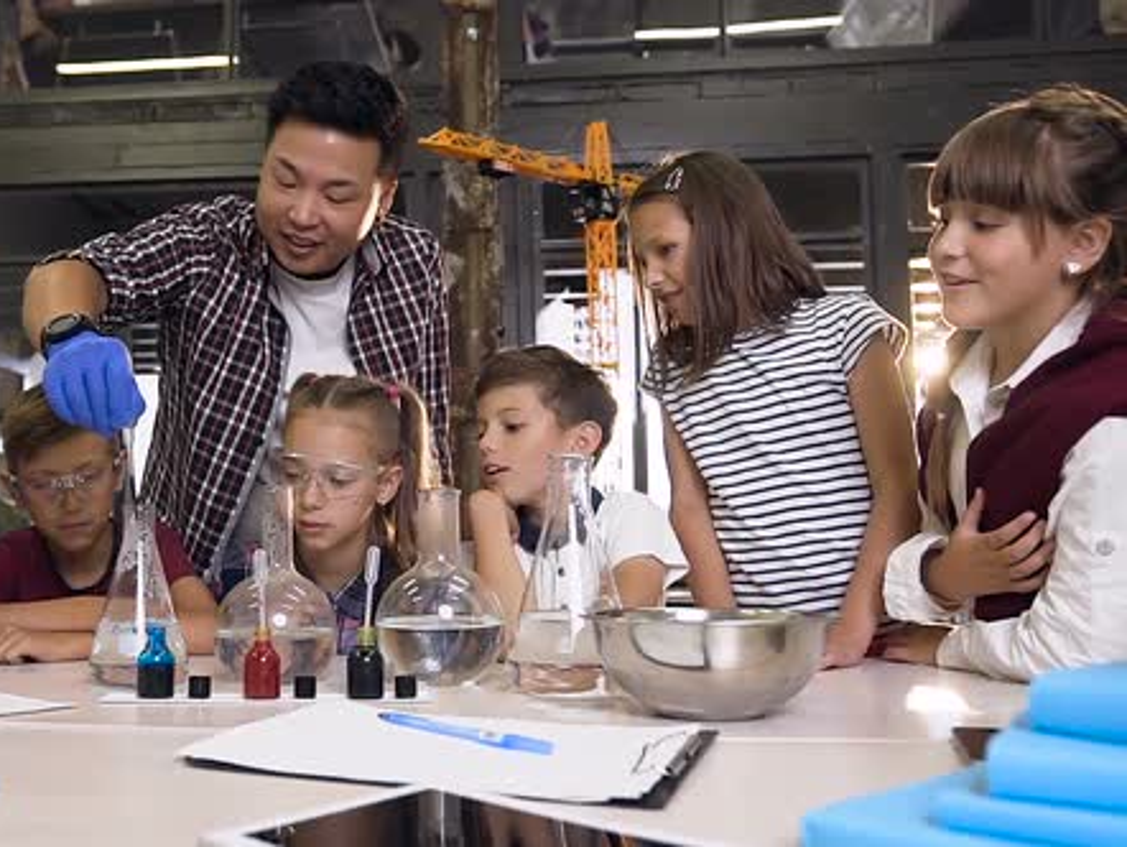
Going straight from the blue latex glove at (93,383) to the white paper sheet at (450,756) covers seventy-one centimetres.
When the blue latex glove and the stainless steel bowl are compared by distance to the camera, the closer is the stainless steel bowl.
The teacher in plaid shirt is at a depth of two hundred fifty-four centimetres.
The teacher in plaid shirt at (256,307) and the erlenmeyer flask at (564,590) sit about eighty-eight centimetres from each other.
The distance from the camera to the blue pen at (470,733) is one hundred forty-nine centimetres.
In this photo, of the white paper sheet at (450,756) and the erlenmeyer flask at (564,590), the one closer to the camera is the white paper sheet.
